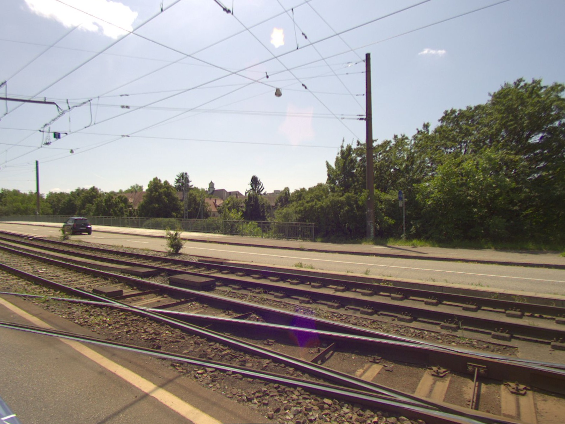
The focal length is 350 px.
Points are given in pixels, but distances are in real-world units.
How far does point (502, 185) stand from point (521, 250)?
5.33 m

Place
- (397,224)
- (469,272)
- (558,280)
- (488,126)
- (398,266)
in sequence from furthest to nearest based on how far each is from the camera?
(488,126)
(397,224)
(398,266)
(469,272)
(558,280)

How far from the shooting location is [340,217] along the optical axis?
2372 centimetres

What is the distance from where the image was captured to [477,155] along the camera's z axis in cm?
2196

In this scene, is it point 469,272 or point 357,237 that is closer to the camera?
point 469,272

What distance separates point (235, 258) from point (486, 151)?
49.6ft

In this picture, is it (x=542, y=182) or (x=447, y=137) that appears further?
(x=447, y=137)

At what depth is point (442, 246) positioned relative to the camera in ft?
62.9

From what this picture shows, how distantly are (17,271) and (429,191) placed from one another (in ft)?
66.1

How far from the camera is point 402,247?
59.9ft

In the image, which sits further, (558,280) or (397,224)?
(397,224)

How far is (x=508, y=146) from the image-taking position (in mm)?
20758

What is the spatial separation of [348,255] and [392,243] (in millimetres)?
6399

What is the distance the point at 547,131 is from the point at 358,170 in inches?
474

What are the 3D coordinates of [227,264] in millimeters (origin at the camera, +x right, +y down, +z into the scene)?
(-1732, 1602, 10883)

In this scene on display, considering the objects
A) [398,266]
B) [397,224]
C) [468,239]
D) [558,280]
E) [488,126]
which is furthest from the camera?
[488,126]

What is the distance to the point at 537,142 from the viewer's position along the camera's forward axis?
22.9 meters

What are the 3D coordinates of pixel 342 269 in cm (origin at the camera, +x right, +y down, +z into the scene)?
(171, 160, 1028)

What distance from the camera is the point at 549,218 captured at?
2526cm

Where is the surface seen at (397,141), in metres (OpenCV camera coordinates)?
(8.48, -5.13, 26.83)

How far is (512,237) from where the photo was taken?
2086cm

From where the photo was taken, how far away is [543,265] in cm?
1266

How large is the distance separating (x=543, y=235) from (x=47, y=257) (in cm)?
2603
